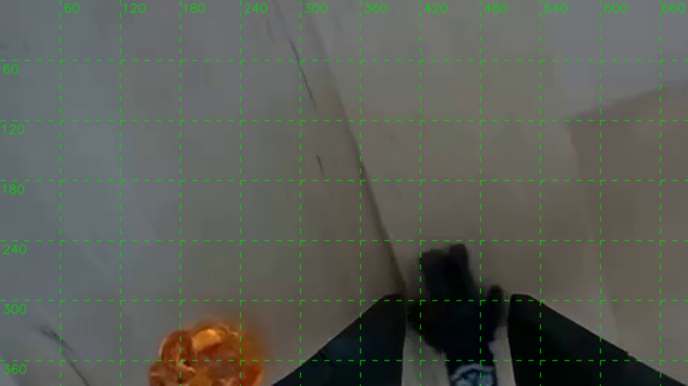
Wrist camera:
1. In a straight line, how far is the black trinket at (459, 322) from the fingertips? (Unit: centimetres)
~1.0 cm
